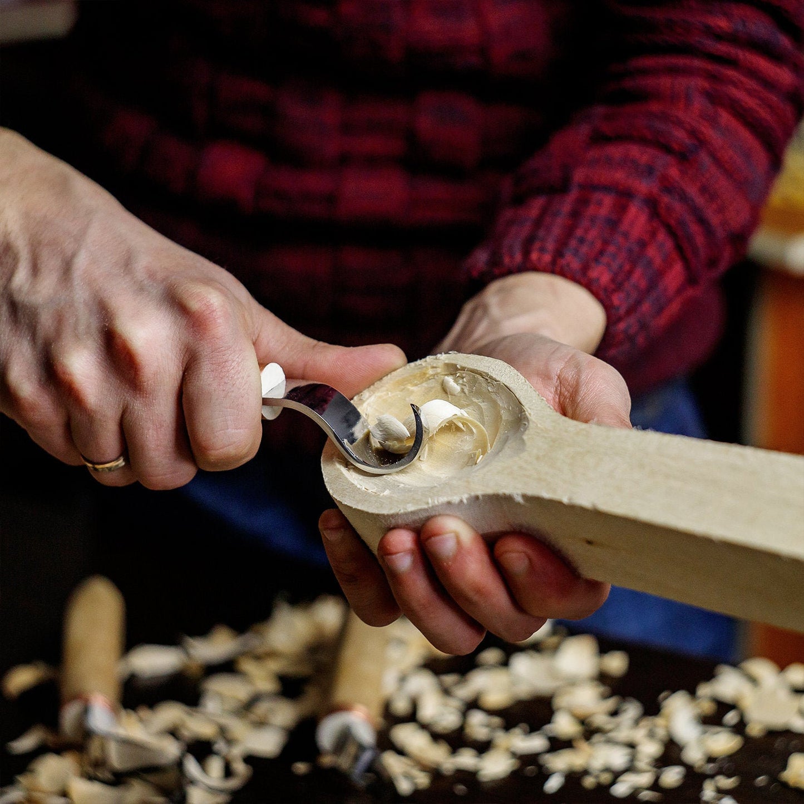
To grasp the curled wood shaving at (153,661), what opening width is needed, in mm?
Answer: 20
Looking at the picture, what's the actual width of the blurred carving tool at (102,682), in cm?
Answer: 3.2
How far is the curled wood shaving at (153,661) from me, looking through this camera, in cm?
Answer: 73.9
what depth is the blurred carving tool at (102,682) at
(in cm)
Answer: 69.8
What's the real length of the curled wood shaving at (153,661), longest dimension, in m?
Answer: 0.041
